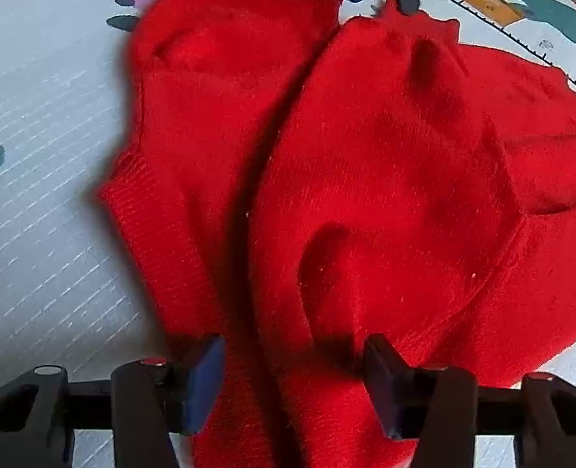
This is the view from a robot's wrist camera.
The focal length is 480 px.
[request] please estimate depth for the spot at x=111, y=2
A rough figure will do. Tell me briefly.
[reply] Close to 30 centimeters.
[request] How much further from the camera does the spot at x=39, y=6 appear to be than the spot at x=308, y=356? A rough figure will do. Tell me briefly.
[reply] Something like 13 centimeters.
[request] the spot at x=153, y=52 or the spot at x=232, y=232 nearer to camera
Answer in a sentence.
[reply] It's the spot at x=232, y=232.
[request] So how far is the spot at x=153, y=52 from the spot at x=232, y=232? A rough figure will do. Tell me briefly.
[reply] Approximately 13 centimeters.
